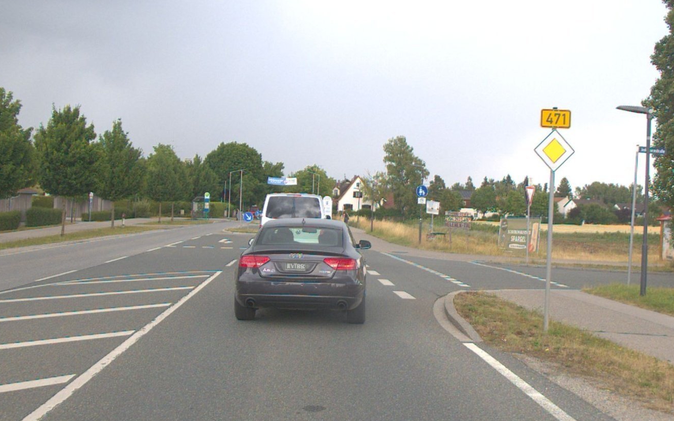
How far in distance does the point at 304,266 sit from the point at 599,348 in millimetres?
3650

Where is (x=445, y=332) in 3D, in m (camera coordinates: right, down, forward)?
(1.40, 1.51, 10.75)

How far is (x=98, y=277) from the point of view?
17914mm

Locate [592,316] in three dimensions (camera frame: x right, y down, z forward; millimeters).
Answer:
(4420, 1749, 14434)

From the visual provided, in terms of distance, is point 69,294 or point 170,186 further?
point 170,186

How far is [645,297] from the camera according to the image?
17750 mm

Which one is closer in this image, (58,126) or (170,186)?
(58,126)

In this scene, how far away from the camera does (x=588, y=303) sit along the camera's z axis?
16875 mm

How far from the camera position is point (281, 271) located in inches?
414

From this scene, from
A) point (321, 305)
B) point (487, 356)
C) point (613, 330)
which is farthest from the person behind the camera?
point (613, 330)

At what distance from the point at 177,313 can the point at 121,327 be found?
57.9 inches

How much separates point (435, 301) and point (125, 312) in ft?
18.0

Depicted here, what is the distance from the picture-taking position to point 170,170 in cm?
7771

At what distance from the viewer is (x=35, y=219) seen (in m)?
58.8

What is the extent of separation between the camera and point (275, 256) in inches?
415

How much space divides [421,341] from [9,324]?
5.33 metres

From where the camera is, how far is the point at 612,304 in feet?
56.3

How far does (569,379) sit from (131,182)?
52.6 metres

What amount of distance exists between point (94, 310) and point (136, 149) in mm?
48311

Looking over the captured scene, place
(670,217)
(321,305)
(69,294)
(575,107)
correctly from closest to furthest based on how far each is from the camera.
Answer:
1. (321,305)
2. (575,107)
3. (69,294)
4. (670,217)

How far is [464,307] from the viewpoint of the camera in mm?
12929

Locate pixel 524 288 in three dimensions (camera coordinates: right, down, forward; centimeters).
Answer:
(447, 179, 1990)

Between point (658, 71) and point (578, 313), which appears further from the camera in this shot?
point (658, 71)
